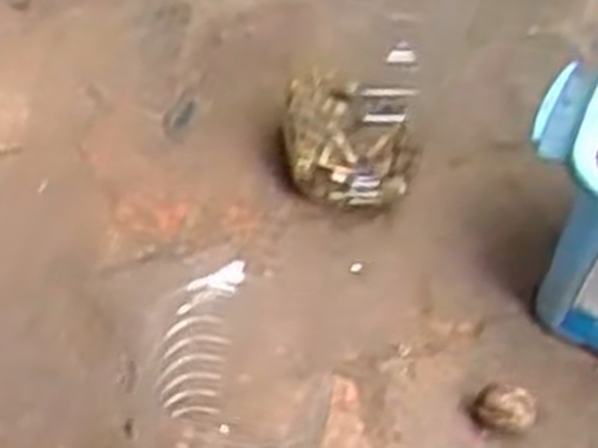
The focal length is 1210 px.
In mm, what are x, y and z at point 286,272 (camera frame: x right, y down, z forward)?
(-8, 33, 816)

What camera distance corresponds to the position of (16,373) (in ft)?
2.422

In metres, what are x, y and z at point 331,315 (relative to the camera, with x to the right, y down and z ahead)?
(0.021, 0.059, 0.789)

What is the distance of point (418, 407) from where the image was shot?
757mm

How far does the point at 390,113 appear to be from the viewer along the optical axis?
76.8 centimetres

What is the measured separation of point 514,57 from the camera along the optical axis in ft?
3.060

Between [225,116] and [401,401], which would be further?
[225,116]

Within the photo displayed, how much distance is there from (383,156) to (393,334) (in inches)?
4.81

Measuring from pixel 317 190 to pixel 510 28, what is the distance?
23.9 cm

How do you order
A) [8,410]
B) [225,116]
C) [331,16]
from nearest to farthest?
[8,410], [331,16], [225,116]

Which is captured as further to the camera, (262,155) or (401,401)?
(262,155)

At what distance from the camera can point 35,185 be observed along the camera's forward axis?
82.4 cm

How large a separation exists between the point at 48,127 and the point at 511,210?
0.336 metres

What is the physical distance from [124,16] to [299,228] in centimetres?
24.7

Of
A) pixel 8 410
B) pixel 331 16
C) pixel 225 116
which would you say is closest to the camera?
pixel 8 410

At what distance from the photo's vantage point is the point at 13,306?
2.507 feet

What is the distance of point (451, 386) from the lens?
30.07 inches

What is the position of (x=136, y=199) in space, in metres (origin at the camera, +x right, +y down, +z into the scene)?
(-0.111, -0.017, 0.828)

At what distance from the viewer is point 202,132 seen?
2.911 feet

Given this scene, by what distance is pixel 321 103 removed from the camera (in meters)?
0.831

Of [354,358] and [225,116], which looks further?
[225,116]

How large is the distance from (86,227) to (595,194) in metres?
0.336

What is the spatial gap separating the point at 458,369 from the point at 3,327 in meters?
0.287
